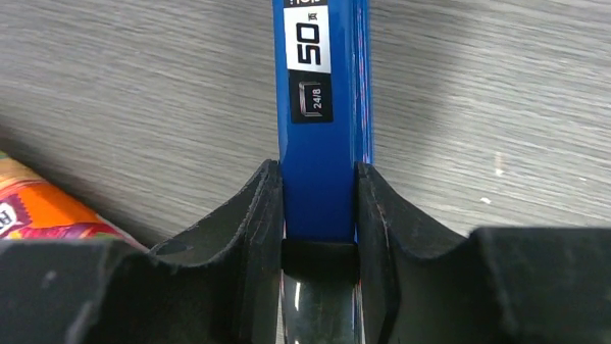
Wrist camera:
Question: From the fingertips, how far forward (along the gripper axis) is the orange packet seen at (x=51, y=207) in mm? No need to be exact. Use a full sentence.
Answer: Along where the gripper points, the separation between its tips and the orange packet seen at (x=51, y=207) is 11 mm.

Question: Range to the stapler seen at (x=321, y=110) in mm? No need to be exact. Use a full sentence.
Answer: In this image, the depth of the stapler seen at (x=321, y=110) is roughly 123 mm.

Question: If you want to line up with the orange packet seen at (x=51, y=207), is it a left or a right move? Use a full sentence.
Answer: Relative to the gripper, the orange packet seen at (x=51, y=207) is on the left.

